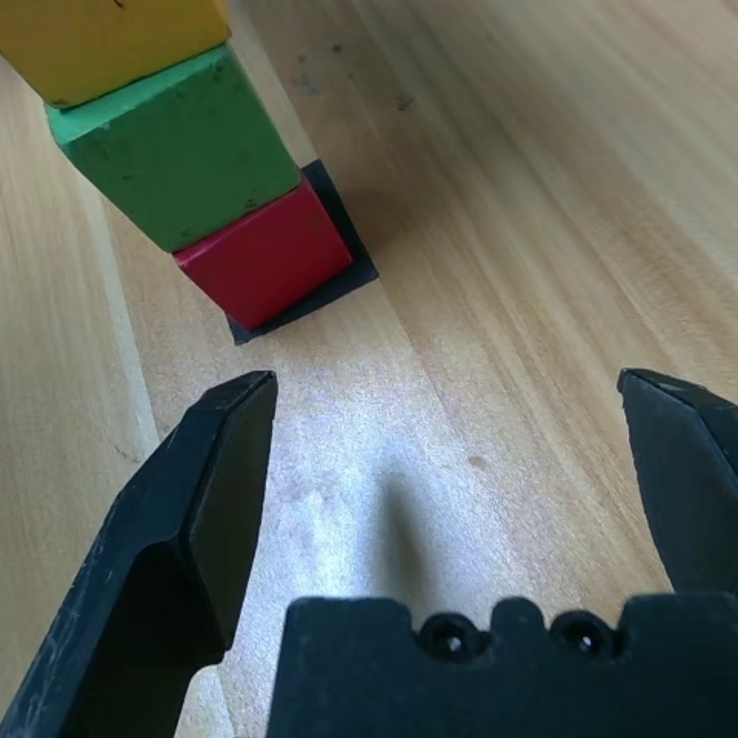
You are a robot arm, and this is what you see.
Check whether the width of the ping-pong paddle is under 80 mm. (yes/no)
I can't see the ping-pong paddle here.

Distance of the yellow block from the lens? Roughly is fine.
Somewhere near 113 mm.

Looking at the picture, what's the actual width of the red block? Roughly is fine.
I'd put it at 40 mm.

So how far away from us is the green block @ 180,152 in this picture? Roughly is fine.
Close to 130 mm.

